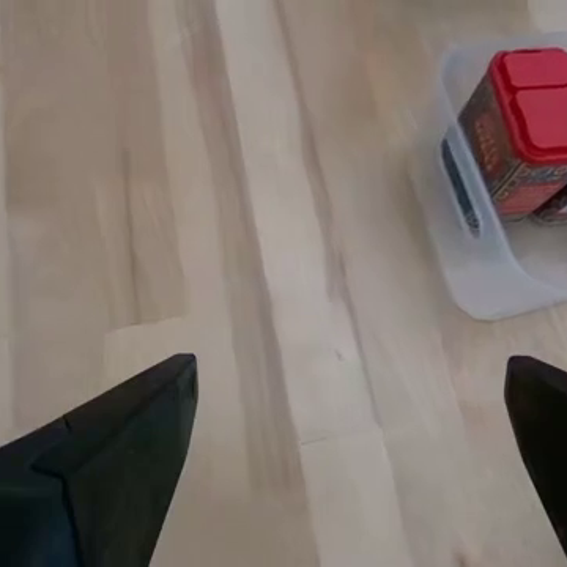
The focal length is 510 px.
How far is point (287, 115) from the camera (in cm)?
33.1
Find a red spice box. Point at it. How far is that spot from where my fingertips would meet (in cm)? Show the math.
Where the fingertips would meet: at (350, 371), depth ~ 10.9 cm
Red spice box: at (526, 118), depth ~ 24.3 cm
Ahead = object depth - fingertip depth = 24.3 - 10.9 = 13.4 cm
Right of the fingertips ~ 9.7 cm
Down from the fingertips ~ -9.7 cm
Straight-line distance = sqrt(ahead**2 + right**2 + down**2) = sqrt(13.4**2 + 9.7**2 + (-9.7)**2) = 19.2 cm
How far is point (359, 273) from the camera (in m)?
0.304
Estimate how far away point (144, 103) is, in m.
0.323
